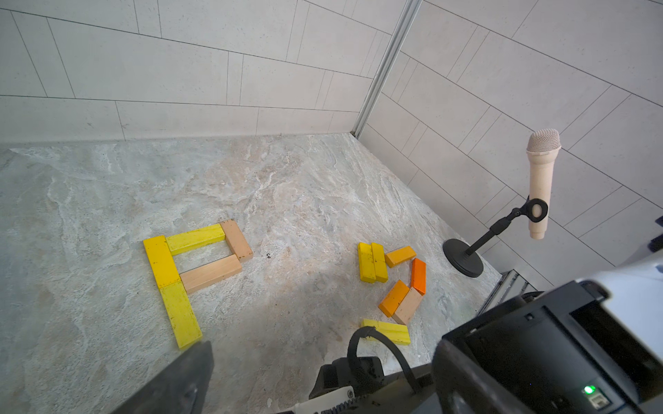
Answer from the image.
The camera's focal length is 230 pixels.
**Question:** I'd like the distance from the camera to pixel <350, 39>. Tell me briefly.
**Answer:** Along the camera's viewing axis, pixel <350, 39> is 707 mm out.

**Question:** I'd like the distance from the camera to pixel <524, 120>. Tell me briefly.
**Answer:** Along the camera's viewing axis, pixel <524, 120> is 611 mm out.

**Question:** Estimate depth: pixel <58, 346>. Tell me briefly.
**Answer:** The distance between the lens and pixel <58, 346> is 258 mm.

**Question:** How far back from the lens is pixel <395, 150>? Tell me briefly.
**Answer:** Pixel <395, 150> is at a depth of 897 mm.

**Question:** If you measured straight from pixel <58, 346> to pixel <522, 361> with a ruler, what would you get? Tell me briefly.
**Answer:** A straight line from pixel <58, 346> to pixel <522, 361> would be 433 mm long.

**Question:** Does pixel <472, 289> sit beyond the 1000 mm mark from the camera? Yes or no?
**Answer:** No

**Question:** Say the depth of pixel <132, 300>. Tell me briefly.
**Answer:** Relative to the camera, pixel <132, 300> sits at a depth of 311 mm.

**Question:** Camera distance of pixel <522, 361>? Tell me briefly.
**Answer:** Looking through the camera, pixel <522, 361> is about 129 mm away.

